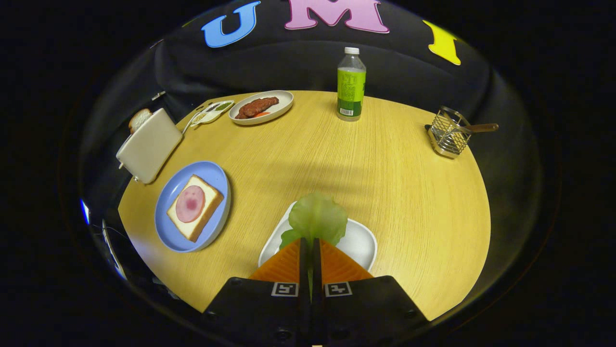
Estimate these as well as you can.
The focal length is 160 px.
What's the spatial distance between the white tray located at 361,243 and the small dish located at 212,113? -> About 62.1 cm.
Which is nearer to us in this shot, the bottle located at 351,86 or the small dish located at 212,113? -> The bottle.
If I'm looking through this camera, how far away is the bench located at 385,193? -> About 24.3 cm.
